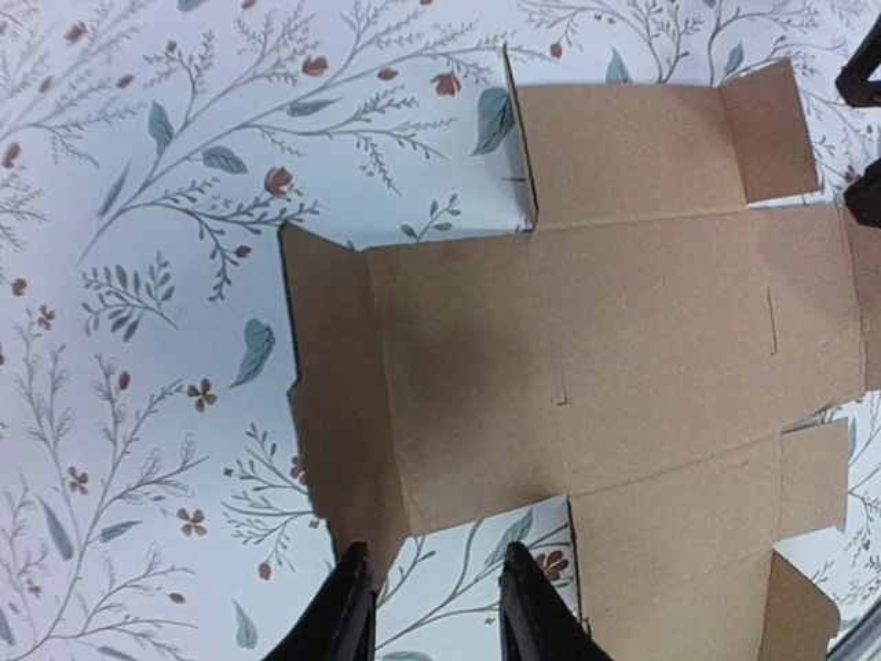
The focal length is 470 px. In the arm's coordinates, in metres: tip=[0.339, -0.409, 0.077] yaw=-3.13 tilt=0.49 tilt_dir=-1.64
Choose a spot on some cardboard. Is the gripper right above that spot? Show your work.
Cardboard: at (620, 358)
Where the gripper would land: (429, 476)
Offset right in the image ≈ 0.074 m
Offset up in the image ≈ 0.043 m
Image right, in the arm's axes = (cos(yaw), sin(yaw)) = (cos(-3.13), sin(-3.13)) = (-1.000, -0.012)
Image up, in the arm's axes = (-sin(yaw), cos(yaw)) = (0.012, -1.000)
Move = offset right · image right + offset up · image up = 0.074 · (-1.000, -0.012) + 0.043 · (0.012, -1.000) = (-0.073, -0.044) m
Target = tip + move = (0.339, -0.409) + (-0.073, -0.044) = (0.266, -0.453) m
Distance to move = √((-0.073)² + (-0.044)²) = 0.085 m
Lined up (within 0.02 m)? 0.085 ≥ 0.02, so no
